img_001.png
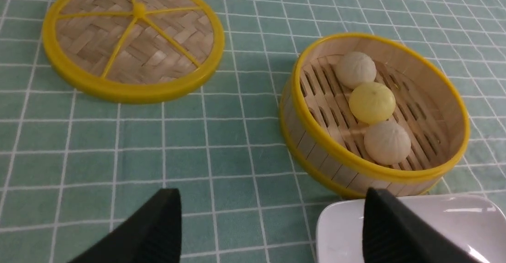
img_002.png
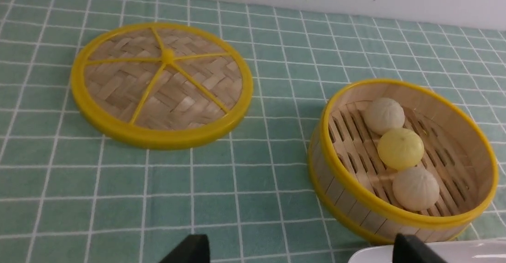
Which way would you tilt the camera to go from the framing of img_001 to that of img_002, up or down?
Up
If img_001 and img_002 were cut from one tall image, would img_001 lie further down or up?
Down
